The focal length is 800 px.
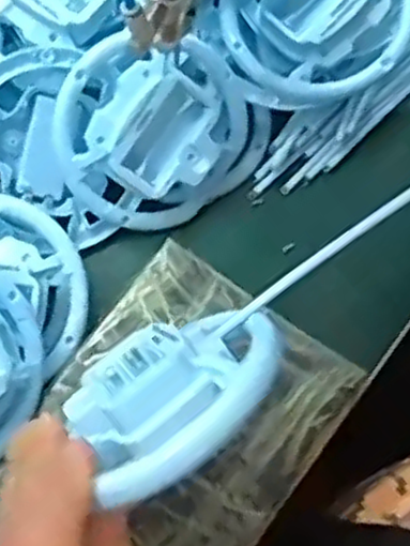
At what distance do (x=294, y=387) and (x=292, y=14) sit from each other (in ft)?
0.640

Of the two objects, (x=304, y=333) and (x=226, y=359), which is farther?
(x=304, y=333)

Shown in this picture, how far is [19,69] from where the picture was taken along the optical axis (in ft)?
1.283

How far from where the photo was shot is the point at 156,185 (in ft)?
1.359

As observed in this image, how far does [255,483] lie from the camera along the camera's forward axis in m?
0.382

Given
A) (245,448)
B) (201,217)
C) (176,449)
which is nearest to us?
(176,449)

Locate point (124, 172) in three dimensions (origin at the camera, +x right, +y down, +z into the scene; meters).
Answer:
(-0.041, -0.051, 0.401)

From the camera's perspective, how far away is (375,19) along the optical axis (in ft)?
1.411

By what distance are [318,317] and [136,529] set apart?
0.138 metres

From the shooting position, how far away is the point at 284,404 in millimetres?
396

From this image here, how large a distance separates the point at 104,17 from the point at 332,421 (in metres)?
0.237

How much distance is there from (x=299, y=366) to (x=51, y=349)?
124mm

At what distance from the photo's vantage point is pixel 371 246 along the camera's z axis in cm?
44.4

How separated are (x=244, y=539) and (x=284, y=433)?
0.052m

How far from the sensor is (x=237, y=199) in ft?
1.473

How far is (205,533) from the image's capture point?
1.225 ft

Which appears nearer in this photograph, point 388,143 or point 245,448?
point 245,448

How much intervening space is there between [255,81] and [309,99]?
0.102ft

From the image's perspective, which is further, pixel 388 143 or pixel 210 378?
pixel 388 143

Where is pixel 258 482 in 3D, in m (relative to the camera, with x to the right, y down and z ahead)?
(0.025, 0.098, 0.382)

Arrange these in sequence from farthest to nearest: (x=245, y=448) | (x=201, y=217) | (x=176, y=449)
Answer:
(x=201, y=217), (x=245, y=448), (x=176, y=449)

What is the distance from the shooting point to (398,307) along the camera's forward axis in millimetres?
441

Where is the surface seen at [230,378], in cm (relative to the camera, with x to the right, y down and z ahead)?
(0.9, 3.7, 28.4)
